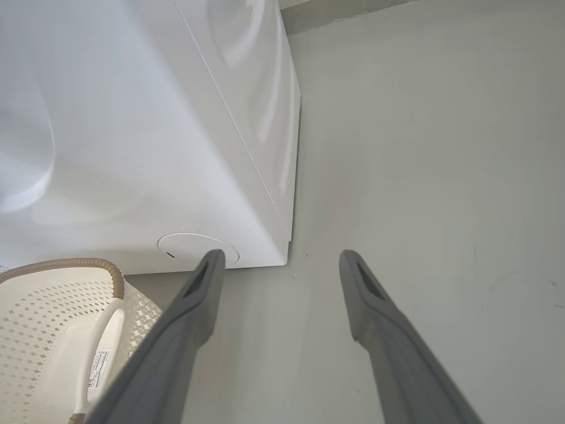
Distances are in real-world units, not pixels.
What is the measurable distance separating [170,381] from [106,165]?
238 mm

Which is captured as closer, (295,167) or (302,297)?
(302,297)

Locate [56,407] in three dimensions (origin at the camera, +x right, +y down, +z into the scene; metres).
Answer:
(-0.323, 0.280, 0.389)

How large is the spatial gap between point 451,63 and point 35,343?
2.987 ft

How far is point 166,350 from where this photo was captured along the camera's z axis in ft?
0.200

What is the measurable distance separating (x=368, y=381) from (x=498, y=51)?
25.90 inches

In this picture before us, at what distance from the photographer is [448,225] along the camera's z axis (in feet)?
1.280

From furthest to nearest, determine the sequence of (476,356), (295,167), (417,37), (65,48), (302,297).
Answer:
(417,37) > (295,167) > (302,297) > (476,356) > (65,48)

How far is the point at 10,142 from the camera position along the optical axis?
248 mm

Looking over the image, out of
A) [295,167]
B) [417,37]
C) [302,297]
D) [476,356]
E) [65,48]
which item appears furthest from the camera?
[417,37]

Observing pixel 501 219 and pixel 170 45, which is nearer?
pixel 170 45

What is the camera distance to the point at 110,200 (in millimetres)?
288

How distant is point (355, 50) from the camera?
727mm

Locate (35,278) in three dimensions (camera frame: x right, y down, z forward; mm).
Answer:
(-353, 95, 392)

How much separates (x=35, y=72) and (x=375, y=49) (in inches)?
28.63

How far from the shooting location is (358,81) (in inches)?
25.35

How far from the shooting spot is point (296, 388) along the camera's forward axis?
1.074 ft

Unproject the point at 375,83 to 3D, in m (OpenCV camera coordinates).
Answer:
(0.199, -0.273, 0.620)

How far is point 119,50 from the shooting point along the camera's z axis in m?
0.157

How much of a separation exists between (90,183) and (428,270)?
0.389 m

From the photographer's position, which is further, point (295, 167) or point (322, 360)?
point (295, 167)

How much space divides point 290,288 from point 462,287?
20.9cm

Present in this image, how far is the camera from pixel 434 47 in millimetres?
642
